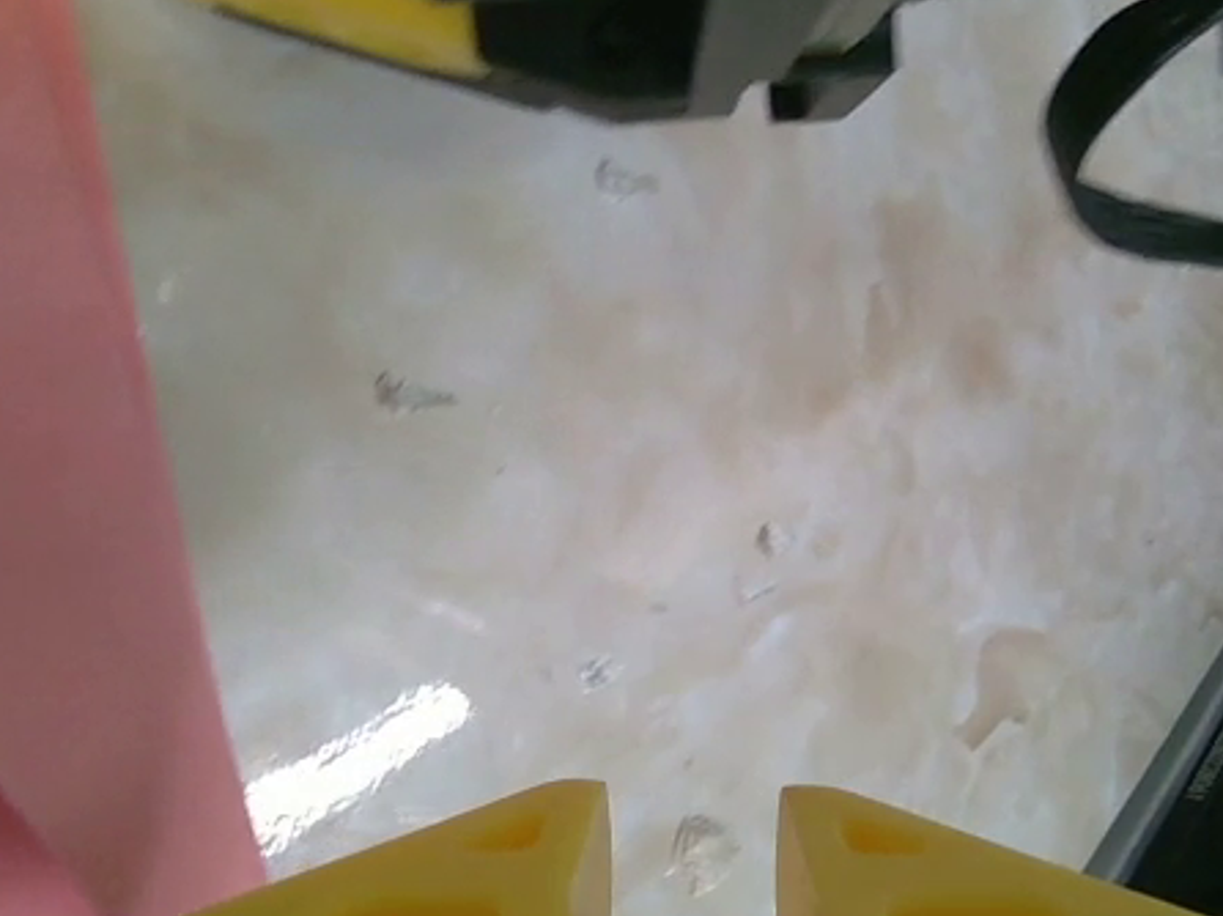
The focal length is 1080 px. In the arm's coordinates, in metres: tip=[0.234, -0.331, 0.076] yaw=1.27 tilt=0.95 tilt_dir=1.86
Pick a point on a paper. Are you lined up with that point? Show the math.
Paper: at (31, 766)
Where the gripper would land if it went straight down: (308, 712)
Offset right in the image ≈ -0.031 m
Offset up in the image ≈ 0.000 m
Image right, in the arm's axes = (cos(yaw), sin(yaw)) = (cos(1.27), sin(1.27)) = (0.296, 0.955)
Image up, in the arm's axes = (-sin(yaw), cos(yaw)) = (-0.955, 0.296)
Move = offset right * image right + offset up * image up = -0.031 * (0.296, 0.955) + 0.000 * (-0.955, 0.296) = (-0.009, -0.030) m
New position = tip + move = (0.234, -0.331) + (-0.009, -0.030) = (0.225, -0.361) m
Length of the move = sqrt((-0.009)^2 + (-0.030)^2) = 0.031 m
Lined up (within 0.02 m)? 0.031 >= 0.02, so no
